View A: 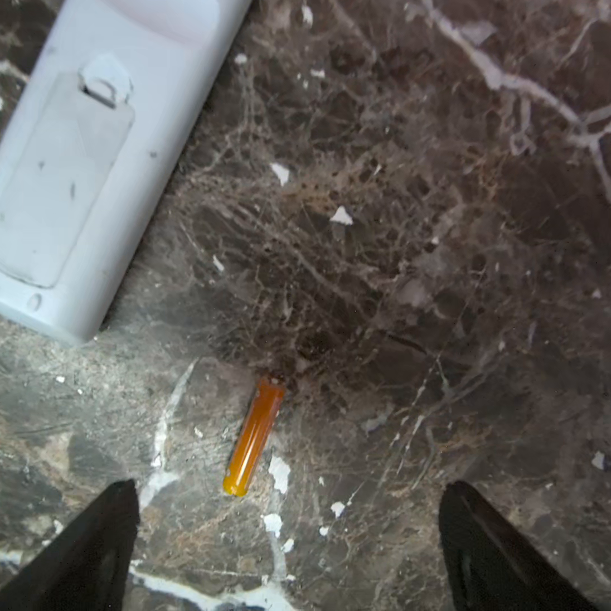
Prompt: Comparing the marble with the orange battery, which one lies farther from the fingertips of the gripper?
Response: The marble

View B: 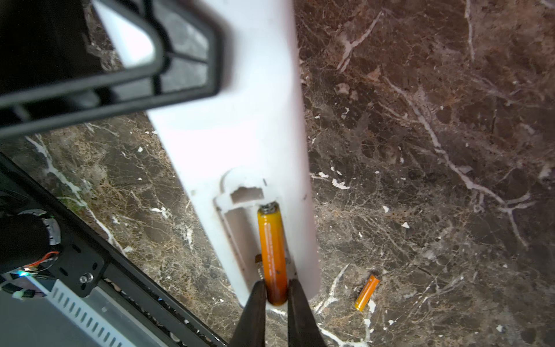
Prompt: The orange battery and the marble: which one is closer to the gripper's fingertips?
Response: The orange battery

